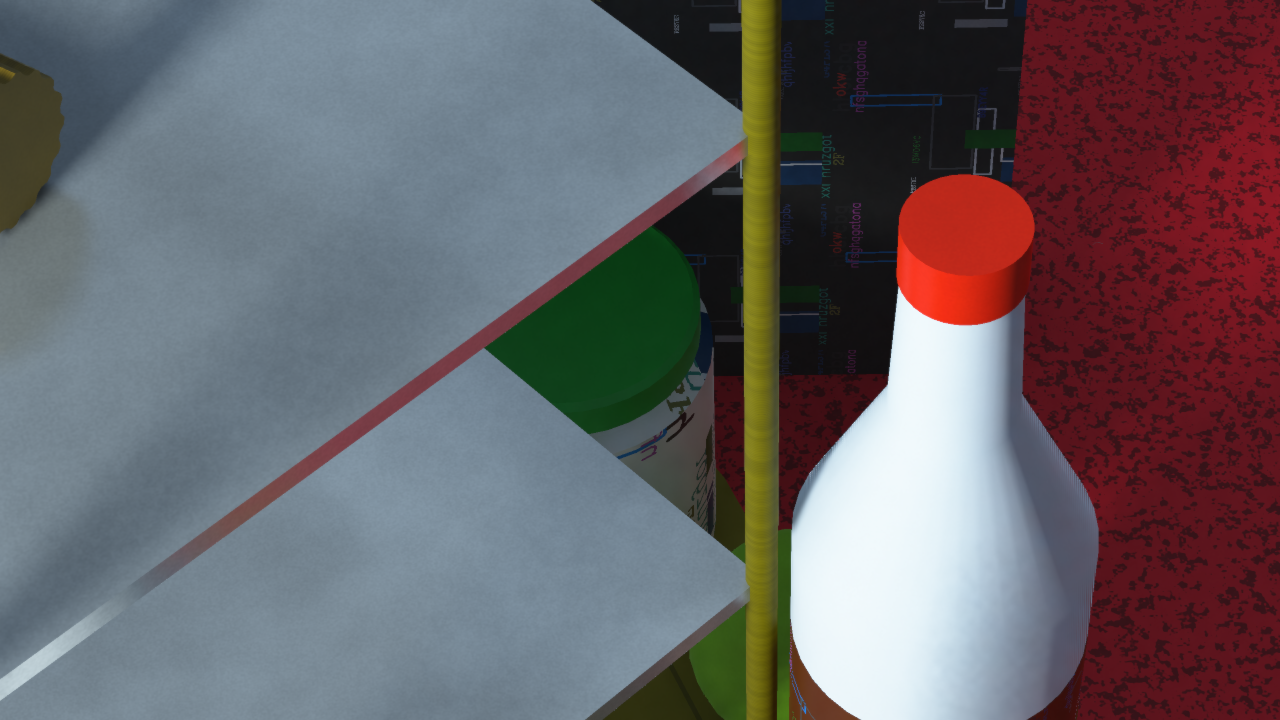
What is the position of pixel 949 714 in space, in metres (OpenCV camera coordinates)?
(0.076, 0.087, 0.833)

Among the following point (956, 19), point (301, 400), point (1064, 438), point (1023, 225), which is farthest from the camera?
point (1064, 438)

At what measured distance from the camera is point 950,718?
835mm

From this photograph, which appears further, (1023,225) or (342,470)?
(342,470)

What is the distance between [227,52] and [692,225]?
1.087ft

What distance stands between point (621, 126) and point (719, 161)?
2.3 centimetres

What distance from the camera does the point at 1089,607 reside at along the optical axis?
2.765 ft

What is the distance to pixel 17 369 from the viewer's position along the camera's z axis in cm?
68.5

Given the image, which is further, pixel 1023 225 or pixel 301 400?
pixel 1023 225

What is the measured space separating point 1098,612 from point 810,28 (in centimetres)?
20.7

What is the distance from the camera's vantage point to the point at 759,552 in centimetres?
83.4

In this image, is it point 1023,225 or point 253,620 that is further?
point 253,620

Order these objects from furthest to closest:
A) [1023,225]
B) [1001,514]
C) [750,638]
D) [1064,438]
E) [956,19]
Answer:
[1064,438] → [956,19] → [750,638] → [1001,514] → [1023,225]

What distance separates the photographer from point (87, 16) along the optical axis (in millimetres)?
748

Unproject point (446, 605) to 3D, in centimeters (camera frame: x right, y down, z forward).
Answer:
(-4.8, 6.1, 84.7)

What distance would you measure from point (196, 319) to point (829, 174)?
376 mm

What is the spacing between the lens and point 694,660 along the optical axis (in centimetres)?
100.0

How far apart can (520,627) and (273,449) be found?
0.603ft

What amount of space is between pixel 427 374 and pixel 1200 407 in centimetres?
47.2

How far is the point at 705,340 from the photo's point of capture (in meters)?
0.999

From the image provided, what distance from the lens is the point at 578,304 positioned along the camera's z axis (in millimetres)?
986

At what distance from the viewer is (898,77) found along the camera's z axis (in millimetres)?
1001

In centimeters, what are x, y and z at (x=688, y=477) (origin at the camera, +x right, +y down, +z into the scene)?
(1.4, 3.5, 101.2)
